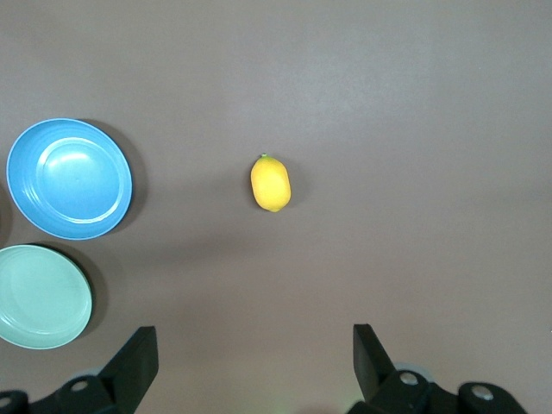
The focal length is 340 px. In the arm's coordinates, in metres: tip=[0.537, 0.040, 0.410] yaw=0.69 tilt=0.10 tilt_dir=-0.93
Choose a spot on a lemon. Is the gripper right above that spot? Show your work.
Lemon: pixel (271, 185)
Spot straight below the gripper: (269, 198)
Gap right in the picture ≈ 0.002 m
Gap up in the picture ≈ 0.020 m
Picture right, in the arm's axes = (cos(yaw), sin(yaw)) = (cos(0.69), sin(0.69)) = (0.771, 0.637)
Picture up, in the arm's axes = (-sin(yaw), cos(yaw)) = (-0.637, 0.771)
Move = gap right × picture right + gap up × picture up = 0.002 × (0.771, 0.637) + 0.020 × (-0.637, 0.771) = (-0.011, 0.017) m
New position = tip + move = (0.537, 0.040) + (-0.011, 0.017) = (0.526, 0.057) m
Length of the move = √((-0.011)² + 0.017²) = 0.02025 m
Lined up (within 0.02 m)? 0.02025 ≥ 0.02, so no
